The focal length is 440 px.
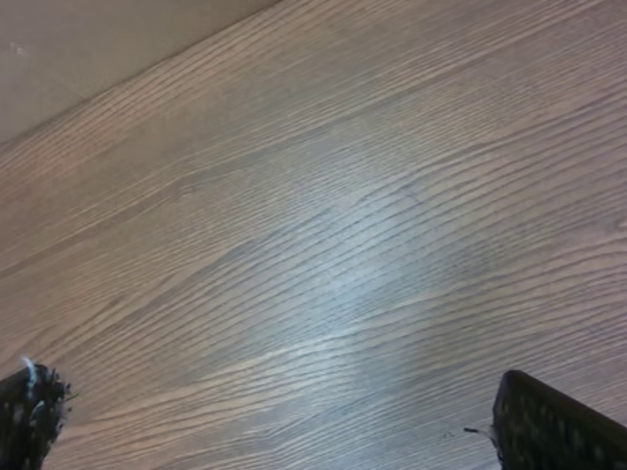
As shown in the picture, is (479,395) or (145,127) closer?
(479,395)

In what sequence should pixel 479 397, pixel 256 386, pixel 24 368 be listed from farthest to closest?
pixel 24 368 → pixel 256 386 → pixel 479 397

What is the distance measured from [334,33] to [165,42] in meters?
0.198

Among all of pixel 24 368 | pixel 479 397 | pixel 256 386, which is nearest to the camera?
pixel 479 397

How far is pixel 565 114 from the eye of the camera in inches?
17.44

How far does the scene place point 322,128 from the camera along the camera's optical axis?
48.2 cm

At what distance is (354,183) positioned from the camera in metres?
0.469

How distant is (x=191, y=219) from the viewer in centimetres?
49.5

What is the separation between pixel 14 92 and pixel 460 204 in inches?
20.16

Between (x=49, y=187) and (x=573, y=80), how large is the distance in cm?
60.4

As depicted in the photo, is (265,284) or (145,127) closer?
(265,284)

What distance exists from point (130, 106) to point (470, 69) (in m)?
0.395

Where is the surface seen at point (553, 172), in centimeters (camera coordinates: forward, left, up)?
(43.9, -23.2, 6.1)

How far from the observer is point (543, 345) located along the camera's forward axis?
422 mm

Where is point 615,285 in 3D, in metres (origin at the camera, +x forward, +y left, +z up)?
(0.418, -0.276, -0.046)

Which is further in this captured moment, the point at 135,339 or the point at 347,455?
the point at 135,339

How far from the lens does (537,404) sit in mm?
83

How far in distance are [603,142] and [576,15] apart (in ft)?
0.439

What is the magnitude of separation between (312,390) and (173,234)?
0.231 metres

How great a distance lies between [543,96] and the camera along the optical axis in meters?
0.449

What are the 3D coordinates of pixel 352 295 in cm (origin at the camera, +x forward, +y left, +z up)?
(45.6, -3.9, -6.2)

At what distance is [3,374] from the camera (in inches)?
20.14

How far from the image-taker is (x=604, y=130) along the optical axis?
436 millimetres
